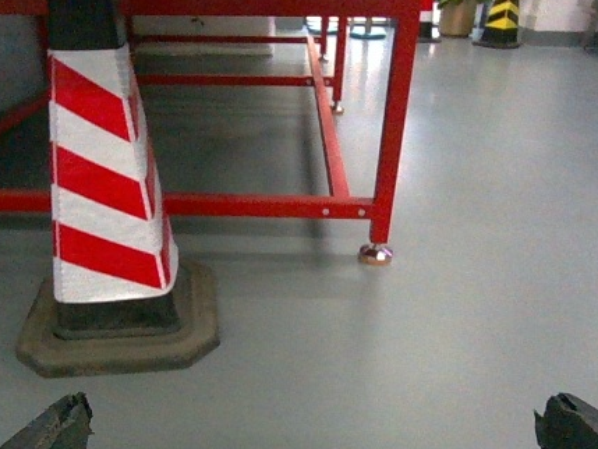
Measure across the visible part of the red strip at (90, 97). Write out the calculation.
Physical span ≈ 5.6 cm
Endpoints: (79, 116), (98, 85)
Span in the image = sqrt((98 - 79)^2 + (116 - 85)^2) = 36 px
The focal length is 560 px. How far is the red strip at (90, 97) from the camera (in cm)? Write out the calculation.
Depth = focal length * physical span / span in the image = 560 * 5.6 / 36 = 87.1 cm
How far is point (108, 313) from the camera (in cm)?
101.2
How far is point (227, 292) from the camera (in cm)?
123.3
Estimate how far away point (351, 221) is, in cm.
156.2
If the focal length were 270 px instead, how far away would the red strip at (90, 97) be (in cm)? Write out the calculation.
Depth = focal length * physical span / span in the image = 270 * 5.6 / 36 = 42.0 cm
